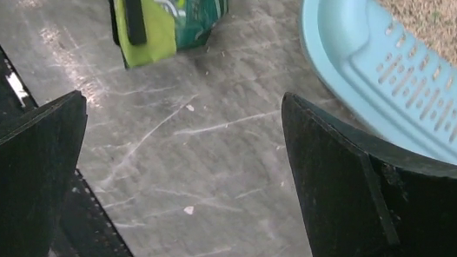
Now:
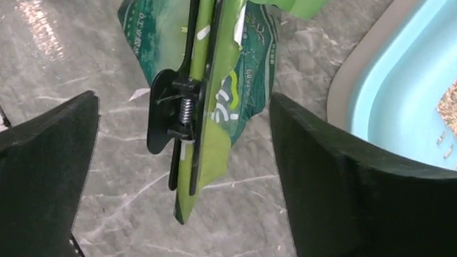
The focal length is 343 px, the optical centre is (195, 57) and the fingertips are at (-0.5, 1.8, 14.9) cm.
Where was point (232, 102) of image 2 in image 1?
[178, 1]
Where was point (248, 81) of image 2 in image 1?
out of view
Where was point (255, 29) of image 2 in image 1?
out of view
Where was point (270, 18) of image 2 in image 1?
out of view
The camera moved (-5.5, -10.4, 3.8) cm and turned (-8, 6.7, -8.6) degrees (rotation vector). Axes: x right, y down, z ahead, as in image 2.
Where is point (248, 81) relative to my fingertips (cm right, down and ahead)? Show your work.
Match in image 1: out of view, so can't triangulate
Depth by eye ≈ 21.9 cm
Right of the camera = (x − centre x) × depth / focal length = (248 − 195) × 21.9 / 343 = 3.4 cm
Down from the camera = (y − centre y) × depth / focal length = (81 − 57) × 21.9 / 343 = 1.5 cm
From the fingertips = (right, down, depth) − fingertips = (3.4, 1.5, 21.9) − (-0.5, 1.8, 14.9) = (3.9, -0.3, 7.0) cm
Between the fingers? no
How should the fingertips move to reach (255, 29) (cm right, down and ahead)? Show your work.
Match in image 1: out of view, so can't triangulate
Depth by eye ≈ 22.5 cm
Right of the camera = (x − centre x) × depth / focal length = (255 − 195) × 22.5 / 343 = 3.9 cm
Down from the camera = (y − centre y) × depth / focal length = (29 − 57) × 22.5 / 343 = -1.8 cm
From the fingertips = (right, down, depth) − fingertips = (3.9, -1.8, 22.5) − (-0.5, 1.8, 14.9) = (4.4, -3.6, 7.6) cm
Between the fingers? no
